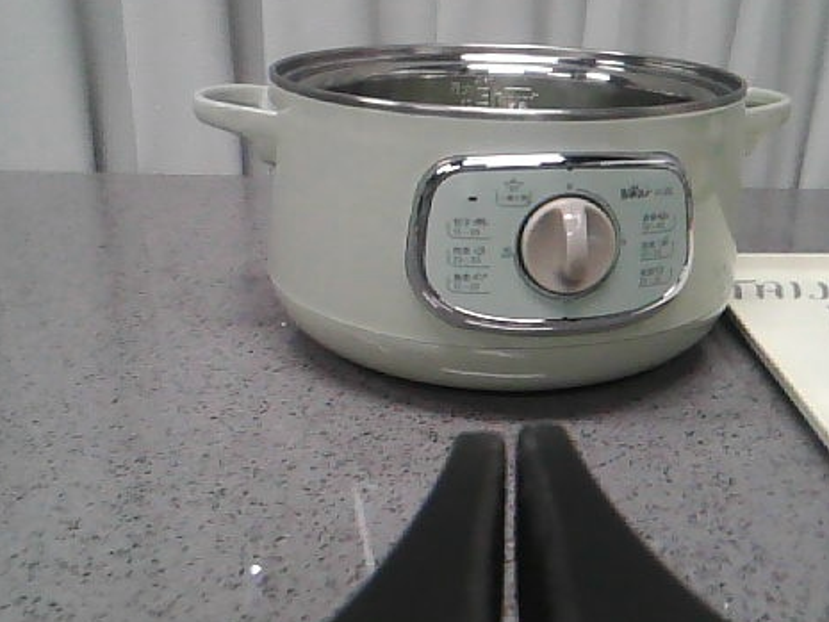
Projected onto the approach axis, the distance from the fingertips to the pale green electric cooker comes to 9 inches.
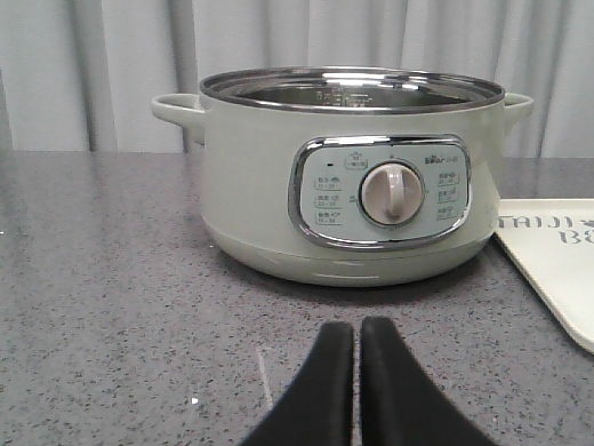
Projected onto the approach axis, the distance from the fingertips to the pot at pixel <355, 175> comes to 9 inches.
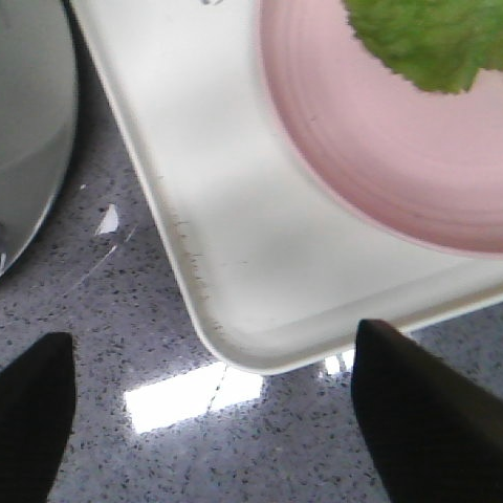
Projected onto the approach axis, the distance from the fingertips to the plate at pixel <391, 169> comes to 6 inches.
